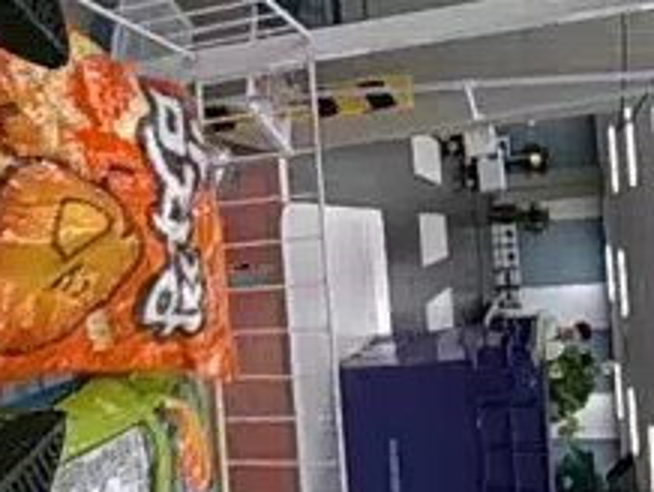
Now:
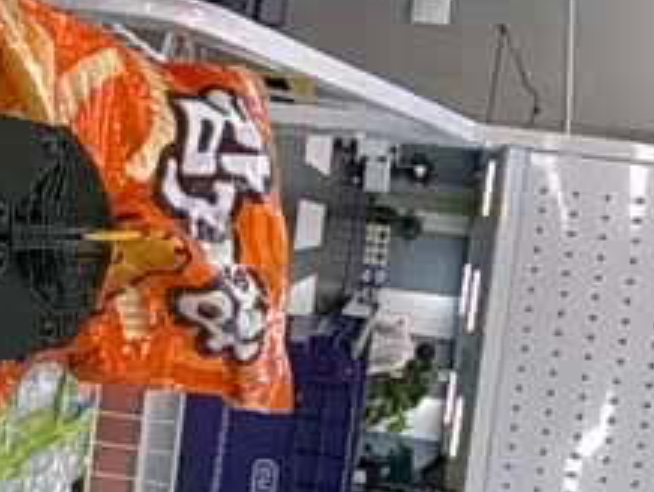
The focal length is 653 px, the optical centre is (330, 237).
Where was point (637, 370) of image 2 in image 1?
out of view
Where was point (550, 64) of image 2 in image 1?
out of view
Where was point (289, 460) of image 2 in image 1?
out of view
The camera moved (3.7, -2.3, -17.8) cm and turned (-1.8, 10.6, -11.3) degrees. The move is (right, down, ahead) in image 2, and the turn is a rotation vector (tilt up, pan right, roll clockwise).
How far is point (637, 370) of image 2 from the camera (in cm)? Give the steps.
Same point in image 1: out of view, so can't triangulate
Depth by eye ≈ 52.0 cm
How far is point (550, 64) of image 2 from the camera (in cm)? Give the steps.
Same point in image 1: out of view, so can't triangulate
Depth by eye ≈ 206.7 cm
